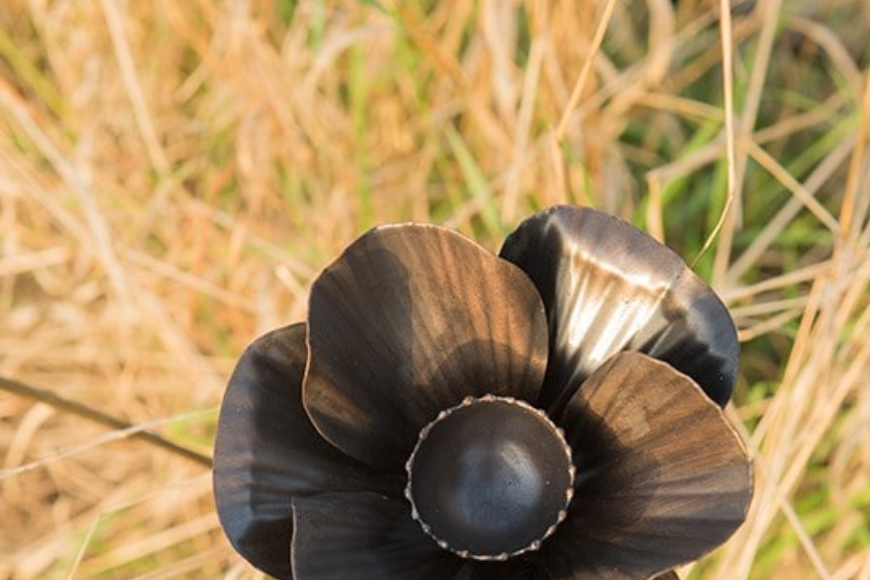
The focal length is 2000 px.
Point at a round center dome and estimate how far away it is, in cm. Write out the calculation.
Pixel: (490, 478)
Opposite edges: (412, 512), (566, 444)
Apparent span = √((566 − 412)² + (512 − 444)²) = 168 px
Physical span ≈ 3.5 cm
Distance = focal length × physical span ÷ apparent span = 2000 × 3.5 ÷ 168 = 41.7 cm
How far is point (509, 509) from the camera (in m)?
0.415
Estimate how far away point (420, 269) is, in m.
0.408
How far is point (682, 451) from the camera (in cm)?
39.3
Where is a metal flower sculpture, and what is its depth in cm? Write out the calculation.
Pixel: (491, 464)
Opposite edges: (253, 561), (734, 362)
Apparent span = √((734 − 253)² + (561 − 362)²) = 521 px
Physical span ≈ 10.6 cm
Distance = focal length × physical span ÷ apparent span = 2000 × 10.6 ÷ 521 = 40.7 cm
